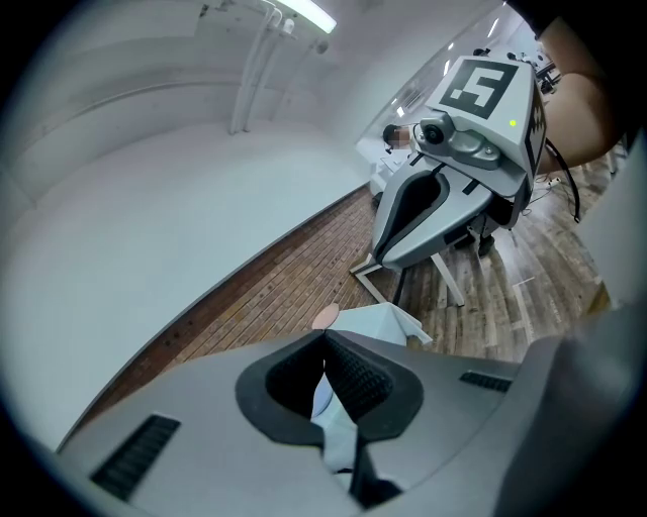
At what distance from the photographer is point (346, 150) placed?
9.821 ft

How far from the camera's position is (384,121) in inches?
100.57

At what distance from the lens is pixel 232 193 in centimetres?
115.1

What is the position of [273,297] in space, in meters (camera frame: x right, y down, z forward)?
(-0.400, 0.350, 1.129)

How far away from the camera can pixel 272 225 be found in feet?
4.04

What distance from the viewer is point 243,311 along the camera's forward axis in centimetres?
96.7

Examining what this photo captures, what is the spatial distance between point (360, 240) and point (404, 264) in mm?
1971

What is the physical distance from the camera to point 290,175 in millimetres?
1646

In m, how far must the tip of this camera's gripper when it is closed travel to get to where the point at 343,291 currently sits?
1.46

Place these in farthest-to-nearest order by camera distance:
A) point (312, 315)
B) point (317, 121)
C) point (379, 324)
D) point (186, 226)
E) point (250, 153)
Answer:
point (317, 121)
point (250, 153)
point (312, 315)
point (186, 226)
point (379, 324)

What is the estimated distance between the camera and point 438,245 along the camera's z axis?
0.10 meters

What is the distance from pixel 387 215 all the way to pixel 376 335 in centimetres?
68.2

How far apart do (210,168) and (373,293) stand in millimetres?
2144

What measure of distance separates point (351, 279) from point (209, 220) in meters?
1.43

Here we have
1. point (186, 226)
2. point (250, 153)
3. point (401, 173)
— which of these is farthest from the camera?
point (250, 153)

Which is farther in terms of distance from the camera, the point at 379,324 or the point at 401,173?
the point at 379,324

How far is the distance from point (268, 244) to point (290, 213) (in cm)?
41.6

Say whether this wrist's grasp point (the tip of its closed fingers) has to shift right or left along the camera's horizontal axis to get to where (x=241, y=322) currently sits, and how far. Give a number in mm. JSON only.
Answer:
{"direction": "left", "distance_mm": 588}

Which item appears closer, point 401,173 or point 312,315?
point 401,173

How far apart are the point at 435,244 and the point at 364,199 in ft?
9.30

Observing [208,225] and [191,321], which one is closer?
[191,321]

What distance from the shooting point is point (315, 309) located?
1270 millimetres

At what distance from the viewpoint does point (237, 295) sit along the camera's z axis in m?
0.99

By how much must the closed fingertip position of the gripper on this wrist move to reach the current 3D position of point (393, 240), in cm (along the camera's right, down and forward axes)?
(4.8, -6.3, 0.7)

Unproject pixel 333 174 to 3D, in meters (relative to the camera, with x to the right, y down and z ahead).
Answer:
(0.127, -1.202, 2.170)

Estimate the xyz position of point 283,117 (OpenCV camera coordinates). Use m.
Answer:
(-0.808, -2.659, 2.351)

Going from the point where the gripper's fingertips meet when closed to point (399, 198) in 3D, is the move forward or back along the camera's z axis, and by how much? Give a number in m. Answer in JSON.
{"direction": "forward", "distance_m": 0.022}
